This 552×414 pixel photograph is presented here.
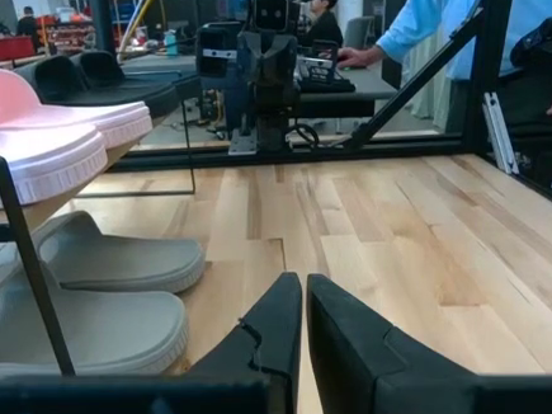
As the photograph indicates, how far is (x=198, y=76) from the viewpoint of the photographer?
1.811ft

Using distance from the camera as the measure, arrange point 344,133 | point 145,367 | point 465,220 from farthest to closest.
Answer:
point 344,133, point 465,220, point 145,367

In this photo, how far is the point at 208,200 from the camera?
0.654 m

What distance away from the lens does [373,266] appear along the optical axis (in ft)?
1.553

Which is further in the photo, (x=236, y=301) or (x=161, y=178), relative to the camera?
(x=161, y=178)

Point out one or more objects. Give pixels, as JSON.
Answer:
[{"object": "blue sleeve", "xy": [427, 18]}]

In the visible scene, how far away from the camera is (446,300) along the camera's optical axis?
0.416 m

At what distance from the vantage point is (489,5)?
0.725 m

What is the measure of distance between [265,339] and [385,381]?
0.020m

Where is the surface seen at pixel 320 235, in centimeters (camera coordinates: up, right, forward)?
(-3.8, 5.8, 54.1)

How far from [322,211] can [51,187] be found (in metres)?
0.413

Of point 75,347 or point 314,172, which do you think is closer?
point 75,347

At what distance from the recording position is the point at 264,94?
0.710 m

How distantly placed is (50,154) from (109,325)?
0.487 ft

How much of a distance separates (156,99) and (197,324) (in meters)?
0.234

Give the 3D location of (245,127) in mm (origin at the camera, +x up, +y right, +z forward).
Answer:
(165, -64, 865)

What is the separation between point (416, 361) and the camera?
0.061 metres

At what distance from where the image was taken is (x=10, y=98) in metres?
0.393
